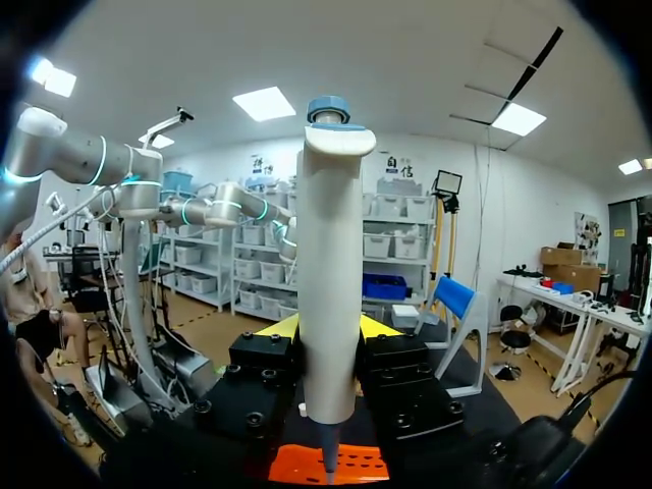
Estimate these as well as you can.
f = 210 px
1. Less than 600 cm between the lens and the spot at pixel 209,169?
yes
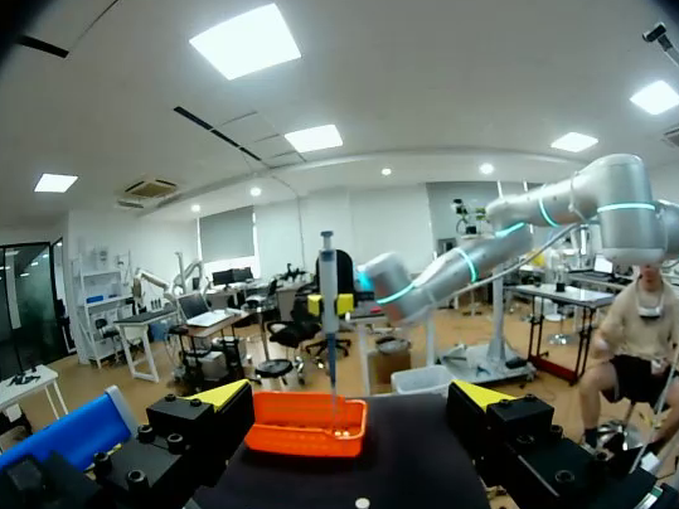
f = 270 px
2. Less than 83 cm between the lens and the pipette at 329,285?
yes
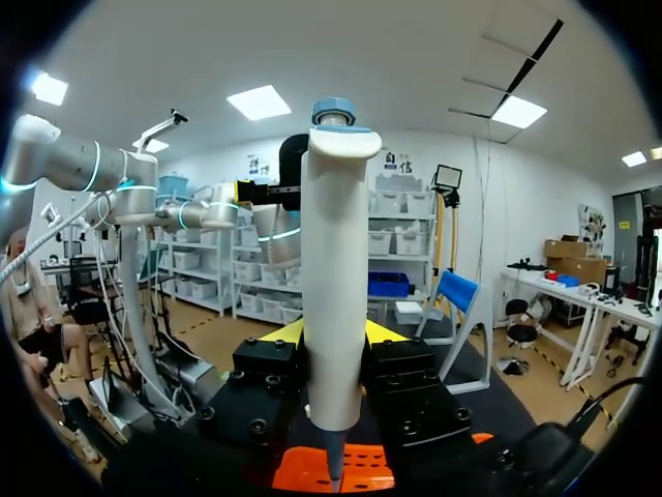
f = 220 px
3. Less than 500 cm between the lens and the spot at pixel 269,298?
yes
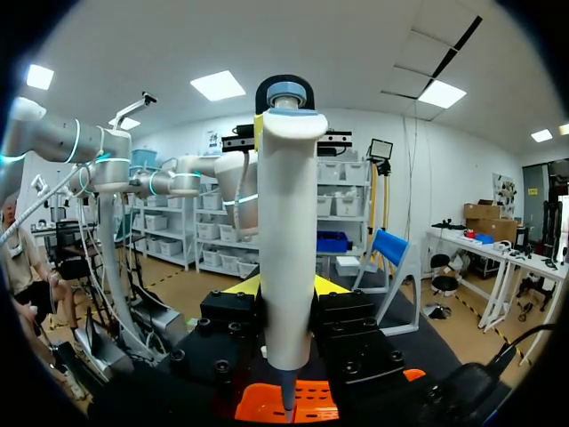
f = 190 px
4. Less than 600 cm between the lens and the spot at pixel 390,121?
yes
